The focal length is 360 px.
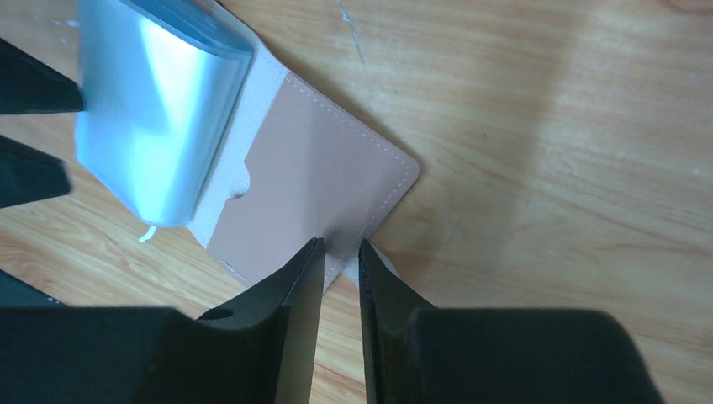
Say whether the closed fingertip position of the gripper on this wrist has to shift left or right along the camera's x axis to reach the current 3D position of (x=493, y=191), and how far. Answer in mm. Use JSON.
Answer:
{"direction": "right", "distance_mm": 54}

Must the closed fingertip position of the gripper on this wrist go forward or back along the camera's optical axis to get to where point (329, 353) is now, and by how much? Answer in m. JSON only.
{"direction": "forward", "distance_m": 0.037}

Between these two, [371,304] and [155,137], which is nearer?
[371,304]

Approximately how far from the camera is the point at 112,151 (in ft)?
0.527

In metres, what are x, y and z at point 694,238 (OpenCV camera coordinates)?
(0.102, 0.011, 0.107)

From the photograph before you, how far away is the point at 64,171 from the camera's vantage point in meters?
0.117

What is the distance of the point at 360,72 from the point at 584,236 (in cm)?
9.3

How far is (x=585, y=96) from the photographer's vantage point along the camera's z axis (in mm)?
104

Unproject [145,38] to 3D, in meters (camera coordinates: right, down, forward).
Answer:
(-0.075, -0.059, 0.130)

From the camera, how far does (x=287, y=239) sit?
16.4 cm

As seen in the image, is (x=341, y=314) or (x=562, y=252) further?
(x=341, y=314)

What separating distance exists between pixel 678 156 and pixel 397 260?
0.095 m

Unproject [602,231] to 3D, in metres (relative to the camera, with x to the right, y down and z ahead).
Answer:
(0.080, 0.010, 0.115)

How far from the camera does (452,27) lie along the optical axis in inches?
4.35

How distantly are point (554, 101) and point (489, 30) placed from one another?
0.029 m

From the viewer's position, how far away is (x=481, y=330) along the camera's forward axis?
0.032m

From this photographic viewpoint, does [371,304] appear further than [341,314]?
No

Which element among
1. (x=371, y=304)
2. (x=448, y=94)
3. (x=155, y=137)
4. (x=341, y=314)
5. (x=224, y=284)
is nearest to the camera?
(x=371, y=304)

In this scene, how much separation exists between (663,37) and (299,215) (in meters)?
0.131

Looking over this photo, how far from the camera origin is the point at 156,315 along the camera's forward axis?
0.033 m

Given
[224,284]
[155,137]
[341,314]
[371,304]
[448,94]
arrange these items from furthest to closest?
1. [224,284]
2. [341,314]
3. [155,137]
4. [448,94]
5. [371,304]

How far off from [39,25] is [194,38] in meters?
0.116

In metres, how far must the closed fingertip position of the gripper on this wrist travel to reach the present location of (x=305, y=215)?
0.020

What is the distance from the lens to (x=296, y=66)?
0.441ft

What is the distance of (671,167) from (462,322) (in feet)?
0.358

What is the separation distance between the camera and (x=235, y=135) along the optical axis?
0.154 m

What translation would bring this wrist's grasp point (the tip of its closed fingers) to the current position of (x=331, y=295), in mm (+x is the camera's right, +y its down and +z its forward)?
(-4, 25, 21)
